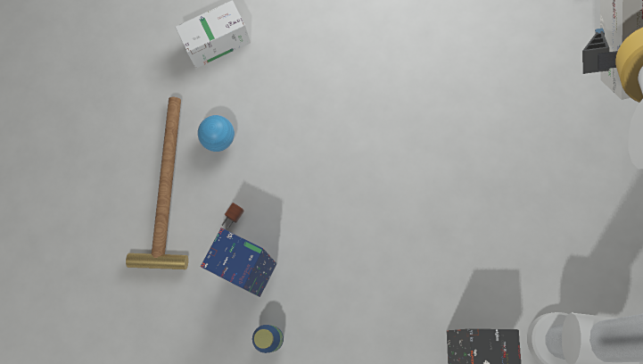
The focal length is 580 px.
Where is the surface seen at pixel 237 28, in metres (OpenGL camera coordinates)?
(-0.162, 0.297, -1.108)

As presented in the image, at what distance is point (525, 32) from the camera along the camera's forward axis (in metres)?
1.160

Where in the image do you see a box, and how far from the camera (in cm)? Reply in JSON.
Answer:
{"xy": [213, 34], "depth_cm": 110.7}

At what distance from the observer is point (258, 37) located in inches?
46.49

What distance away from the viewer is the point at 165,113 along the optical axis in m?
1.144

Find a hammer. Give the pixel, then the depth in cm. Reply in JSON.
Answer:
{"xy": [163, 202], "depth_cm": 107.0}

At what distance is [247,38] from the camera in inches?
45.54

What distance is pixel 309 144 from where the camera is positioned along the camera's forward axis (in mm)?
1115

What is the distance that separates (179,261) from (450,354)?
0.500 m

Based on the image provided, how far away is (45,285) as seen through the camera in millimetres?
1062

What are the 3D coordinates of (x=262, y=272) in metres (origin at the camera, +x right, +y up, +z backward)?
(-0.099, -0.151, -0.958)

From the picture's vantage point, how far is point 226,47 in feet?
3.775

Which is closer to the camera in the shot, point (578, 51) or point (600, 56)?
point (600, 56)

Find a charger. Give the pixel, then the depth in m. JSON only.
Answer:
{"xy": [233, 213], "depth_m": 1.057}

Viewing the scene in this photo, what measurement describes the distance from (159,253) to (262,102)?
355 mm

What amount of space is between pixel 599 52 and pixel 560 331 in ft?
1.431

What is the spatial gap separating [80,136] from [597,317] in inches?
38.13

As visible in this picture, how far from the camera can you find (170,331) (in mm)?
1032

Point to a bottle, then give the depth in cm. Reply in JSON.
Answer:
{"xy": [267, 338], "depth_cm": 92.5}
